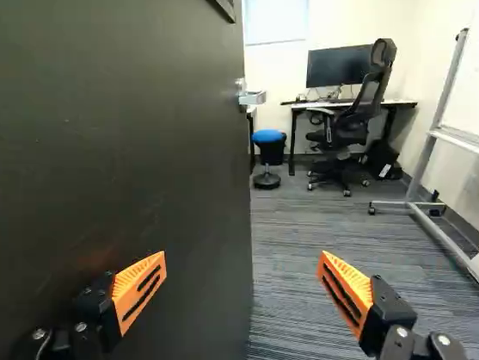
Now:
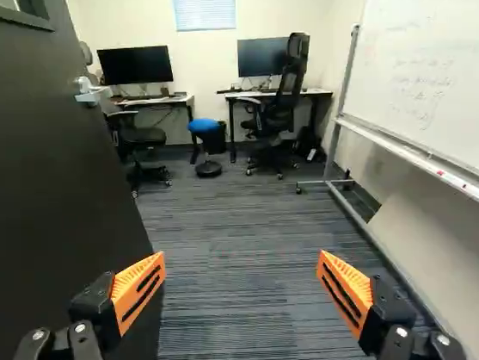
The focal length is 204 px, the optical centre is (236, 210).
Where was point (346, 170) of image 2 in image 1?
[434, 192]
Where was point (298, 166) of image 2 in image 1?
[369, 183]
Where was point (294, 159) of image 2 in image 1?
[364, 175]
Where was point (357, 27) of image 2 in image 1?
[465, 29]
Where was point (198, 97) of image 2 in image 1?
[260, 109]
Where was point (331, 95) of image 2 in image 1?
[415, 105]
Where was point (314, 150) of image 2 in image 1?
[388, 166]
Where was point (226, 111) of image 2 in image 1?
[288, 122]
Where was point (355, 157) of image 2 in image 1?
[446, 176]
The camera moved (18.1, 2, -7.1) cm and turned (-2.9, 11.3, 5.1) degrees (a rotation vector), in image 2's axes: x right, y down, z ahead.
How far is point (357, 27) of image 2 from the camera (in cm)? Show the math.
In image 1: (465, 29)
Lens distortion: too large to triangulate
Depth by eye: about 134.9 cm
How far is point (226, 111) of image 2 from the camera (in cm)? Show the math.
In image 1: (288, 122)
Lens distortion: small
With the camera's turn undone = (288, 122) rotated by (2.9, -11.3, -5.1) degrees = (239, 109)
Shift in x = 239 - 226 = 13 px
Pixels from centre = 239 - 236 = 3 px
Depth = (focal length * move right - pixels from centre * move ahead) / shift = (204 * 18.1 - 3 * (-7.1)) / 13 = (3692.4 - (-21.3)) / 13 = 3713.7 / 13 = 285.7 cm
